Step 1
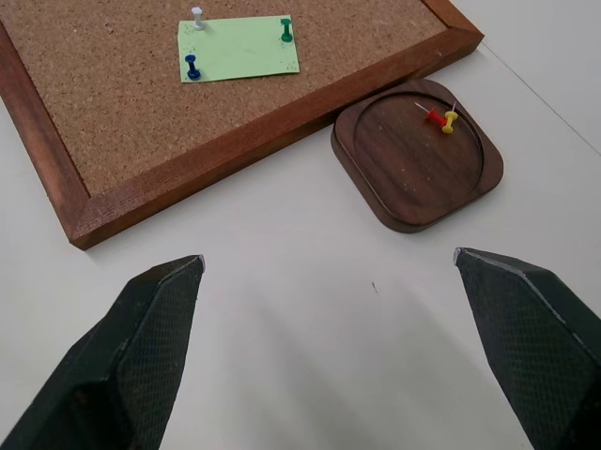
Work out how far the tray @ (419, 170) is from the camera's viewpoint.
Roughly 0.217 m.

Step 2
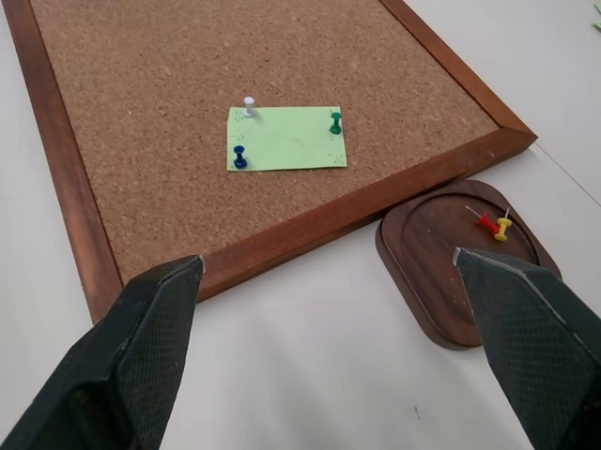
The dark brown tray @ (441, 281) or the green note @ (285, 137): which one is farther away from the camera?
The green note.

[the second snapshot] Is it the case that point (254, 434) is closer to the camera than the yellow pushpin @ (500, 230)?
Yes.

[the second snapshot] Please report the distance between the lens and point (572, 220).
Roughly 0.234 m.

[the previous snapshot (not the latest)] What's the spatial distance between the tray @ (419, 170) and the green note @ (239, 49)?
Roughly 0.137 m.

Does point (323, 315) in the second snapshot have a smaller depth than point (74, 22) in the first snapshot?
Yes.

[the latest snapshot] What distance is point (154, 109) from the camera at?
Roughly 0.240 m.

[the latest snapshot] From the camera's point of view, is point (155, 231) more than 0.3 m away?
No.

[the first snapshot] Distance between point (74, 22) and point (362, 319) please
Roughly 0.253 m.

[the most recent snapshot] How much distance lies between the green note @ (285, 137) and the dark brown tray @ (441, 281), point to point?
Roughly 0.127 m.

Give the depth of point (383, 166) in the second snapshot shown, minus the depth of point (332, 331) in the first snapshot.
0.047 m.

